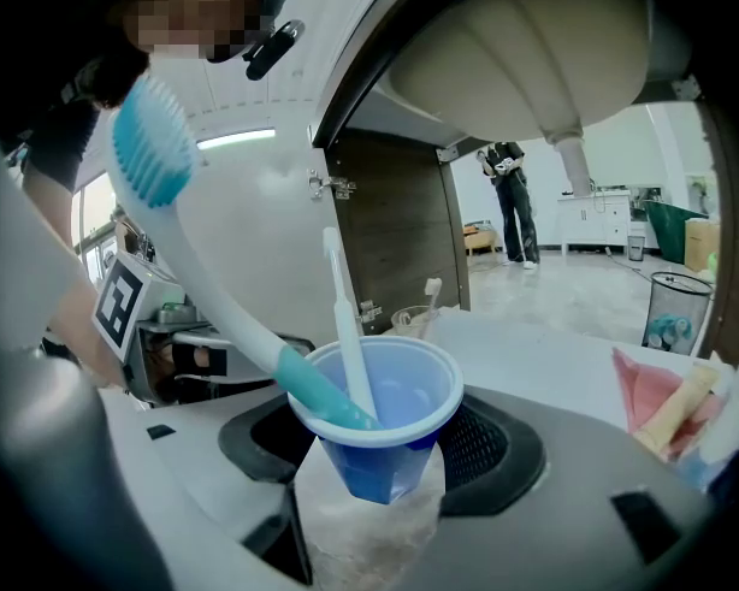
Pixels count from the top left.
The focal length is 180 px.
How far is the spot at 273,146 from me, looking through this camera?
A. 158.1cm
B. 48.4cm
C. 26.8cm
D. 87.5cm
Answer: C.
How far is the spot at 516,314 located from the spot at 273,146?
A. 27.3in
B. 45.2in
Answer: B.
